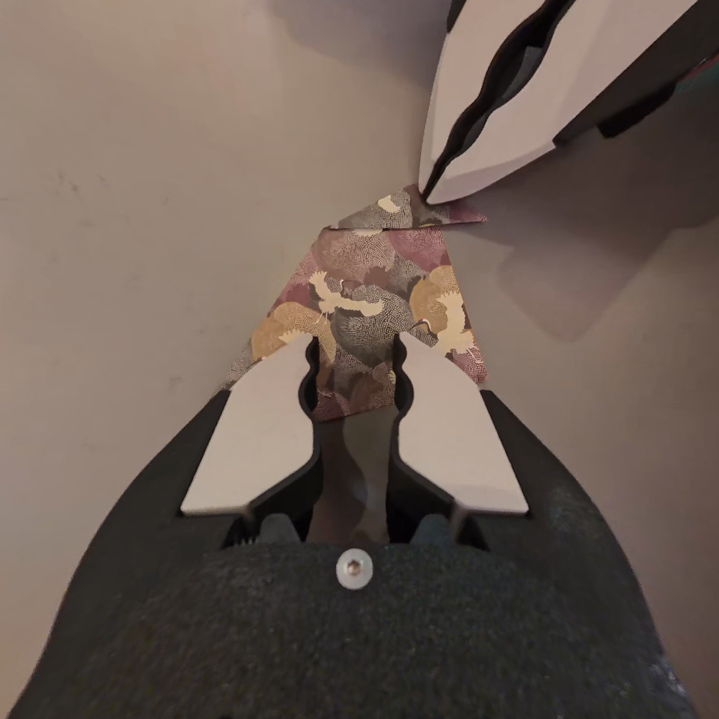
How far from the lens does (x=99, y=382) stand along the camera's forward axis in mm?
145

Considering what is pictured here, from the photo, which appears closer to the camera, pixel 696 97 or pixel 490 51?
pixel 490 51

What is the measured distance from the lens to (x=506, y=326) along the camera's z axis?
148 mm

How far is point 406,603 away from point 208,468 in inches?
1.95

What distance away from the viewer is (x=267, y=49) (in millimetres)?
174

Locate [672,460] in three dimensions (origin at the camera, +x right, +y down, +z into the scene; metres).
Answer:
(0.143, 0.046, 0.137)

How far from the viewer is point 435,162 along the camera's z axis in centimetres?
13.8

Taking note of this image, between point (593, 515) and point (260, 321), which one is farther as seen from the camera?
point (260, 321)

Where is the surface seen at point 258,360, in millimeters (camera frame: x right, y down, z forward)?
(-49, 0, 146)

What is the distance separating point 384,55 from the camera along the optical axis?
6.81 inches

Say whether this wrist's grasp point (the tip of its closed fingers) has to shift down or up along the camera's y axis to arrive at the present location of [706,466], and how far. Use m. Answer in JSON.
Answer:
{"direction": "down", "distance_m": 0.058}

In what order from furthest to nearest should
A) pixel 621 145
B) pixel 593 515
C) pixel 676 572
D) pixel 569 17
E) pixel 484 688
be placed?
pixel 621 145
pixel 676 572
pixel 569 17
pixel 593 515
pixel 484 688

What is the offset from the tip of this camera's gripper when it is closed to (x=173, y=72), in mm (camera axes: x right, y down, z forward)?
(-105, -154, 29)

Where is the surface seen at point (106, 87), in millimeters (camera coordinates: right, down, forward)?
(-143, -153, 170)

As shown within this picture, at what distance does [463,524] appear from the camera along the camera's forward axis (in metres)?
0.063

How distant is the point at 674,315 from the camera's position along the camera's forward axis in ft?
0.486

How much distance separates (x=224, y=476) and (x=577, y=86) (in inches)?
6.32

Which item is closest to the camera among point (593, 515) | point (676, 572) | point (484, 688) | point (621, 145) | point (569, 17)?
point (484, 688)

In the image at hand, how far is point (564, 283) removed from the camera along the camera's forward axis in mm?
151

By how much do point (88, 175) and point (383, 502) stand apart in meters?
0.227

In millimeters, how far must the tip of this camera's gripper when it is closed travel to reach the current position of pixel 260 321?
49

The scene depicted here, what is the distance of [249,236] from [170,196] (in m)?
0.049

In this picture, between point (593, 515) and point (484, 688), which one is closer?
point (484, 688)

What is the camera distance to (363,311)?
5.91 inches

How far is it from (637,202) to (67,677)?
0.828 feet

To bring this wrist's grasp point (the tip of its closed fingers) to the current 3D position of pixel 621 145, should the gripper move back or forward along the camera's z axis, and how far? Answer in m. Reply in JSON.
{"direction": "forward", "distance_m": 0.020}

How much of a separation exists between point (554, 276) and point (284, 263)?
137mm
